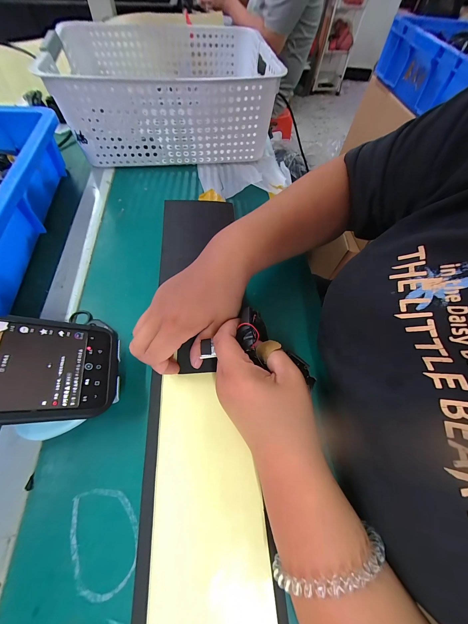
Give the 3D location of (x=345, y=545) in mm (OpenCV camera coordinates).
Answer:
(69, 145, 149)

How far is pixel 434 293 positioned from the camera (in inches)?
6.43

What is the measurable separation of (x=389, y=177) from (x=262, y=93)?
26.1 cm

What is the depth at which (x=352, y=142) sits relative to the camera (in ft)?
3.207

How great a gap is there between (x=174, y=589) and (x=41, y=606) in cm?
9.3

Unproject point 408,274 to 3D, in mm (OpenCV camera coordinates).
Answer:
(131, -28, 180)

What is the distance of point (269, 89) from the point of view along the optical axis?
361 millimetres

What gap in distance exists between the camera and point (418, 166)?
0.672 ft

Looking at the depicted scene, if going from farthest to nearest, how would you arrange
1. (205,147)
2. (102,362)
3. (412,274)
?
(205,147)
(102,362)
(412,274)

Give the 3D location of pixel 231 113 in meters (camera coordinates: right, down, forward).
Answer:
(-0.003, -0.309, 0.374)

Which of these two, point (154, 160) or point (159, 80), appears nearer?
point (159, 80)

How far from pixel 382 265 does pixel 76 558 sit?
13.06 inches

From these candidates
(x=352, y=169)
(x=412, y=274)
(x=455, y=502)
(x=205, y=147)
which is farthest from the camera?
(x=205, y=147)

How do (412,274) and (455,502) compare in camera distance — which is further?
(412,274)

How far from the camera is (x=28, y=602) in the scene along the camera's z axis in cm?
16.6

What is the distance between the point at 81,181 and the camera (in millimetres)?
424

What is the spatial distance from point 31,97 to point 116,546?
747 mm

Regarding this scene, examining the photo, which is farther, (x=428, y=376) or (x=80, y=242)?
(x=80, y=242)

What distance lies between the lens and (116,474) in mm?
208

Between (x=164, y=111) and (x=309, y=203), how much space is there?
273mm

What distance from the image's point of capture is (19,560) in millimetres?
177

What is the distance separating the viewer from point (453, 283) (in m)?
0.159

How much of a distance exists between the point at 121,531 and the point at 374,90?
1.234m
